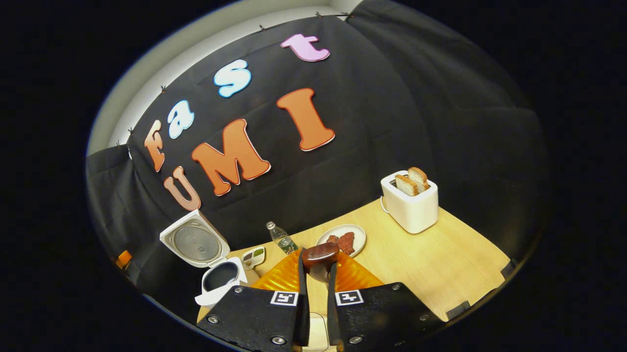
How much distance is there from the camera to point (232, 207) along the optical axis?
0.743 m

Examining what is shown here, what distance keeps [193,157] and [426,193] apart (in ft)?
3.232

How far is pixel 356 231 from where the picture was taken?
551 mm

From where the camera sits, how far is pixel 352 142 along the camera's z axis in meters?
0.657

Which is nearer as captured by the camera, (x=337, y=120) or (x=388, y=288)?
(x=388, y=288)

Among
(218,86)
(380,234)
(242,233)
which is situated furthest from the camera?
(242,233)

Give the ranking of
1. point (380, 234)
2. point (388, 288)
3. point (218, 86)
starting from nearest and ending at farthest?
1. point (388, 288)
2. point (380, 234)
3. point (218, 86)

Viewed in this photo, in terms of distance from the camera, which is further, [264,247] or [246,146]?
[264,247]

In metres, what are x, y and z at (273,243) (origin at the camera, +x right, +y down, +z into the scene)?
(-0.219, 0.383, 0.746)

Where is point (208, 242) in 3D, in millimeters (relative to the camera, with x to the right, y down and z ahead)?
(-391, 264, 437)

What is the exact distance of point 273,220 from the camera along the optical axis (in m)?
0.771

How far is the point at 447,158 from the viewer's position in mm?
556

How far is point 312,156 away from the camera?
2.221 feet

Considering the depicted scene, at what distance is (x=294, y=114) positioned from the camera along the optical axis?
61.4 cm

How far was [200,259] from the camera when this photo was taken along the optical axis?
0.411 m

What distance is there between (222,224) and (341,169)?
76.3 centimetres

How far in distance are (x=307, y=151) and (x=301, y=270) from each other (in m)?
0.611

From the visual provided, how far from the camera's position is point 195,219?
39.9cm

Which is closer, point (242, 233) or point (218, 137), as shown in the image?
point (218, 137)

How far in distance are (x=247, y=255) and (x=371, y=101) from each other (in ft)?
3.498

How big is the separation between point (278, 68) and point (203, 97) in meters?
0.419

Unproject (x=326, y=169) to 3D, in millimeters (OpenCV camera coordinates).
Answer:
(55, -50, 698)

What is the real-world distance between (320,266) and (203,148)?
0.801 m
